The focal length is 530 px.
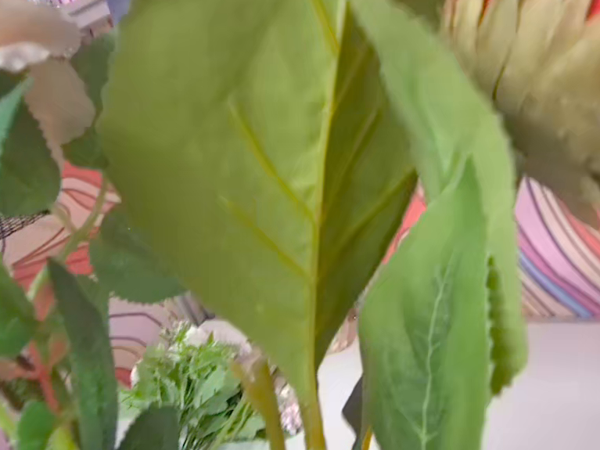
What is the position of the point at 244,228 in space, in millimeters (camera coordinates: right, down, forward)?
(-12, 1, 131)

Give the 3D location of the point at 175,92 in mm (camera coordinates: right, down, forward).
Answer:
(-26, -27, 127)

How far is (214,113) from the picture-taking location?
0.13 metres

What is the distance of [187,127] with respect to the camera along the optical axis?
0.13 m

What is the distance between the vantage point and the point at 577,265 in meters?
0.54

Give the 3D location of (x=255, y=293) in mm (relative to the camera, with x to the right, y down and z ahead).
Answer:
(-10, 16, 134)

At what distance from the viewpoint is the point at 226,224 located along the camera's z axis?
132 mm

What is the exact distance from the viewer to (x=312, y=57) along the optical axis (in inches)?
4.72

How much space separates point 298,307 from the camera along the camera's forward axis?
0.433ft

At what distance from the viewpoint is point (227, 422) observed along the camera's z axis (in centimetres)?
57.4

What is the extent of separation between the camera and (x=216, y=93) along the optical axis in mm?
126

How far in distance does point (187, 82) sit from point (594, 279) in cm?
54.4

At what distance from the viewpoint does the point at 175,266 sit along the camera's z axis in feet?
0.45
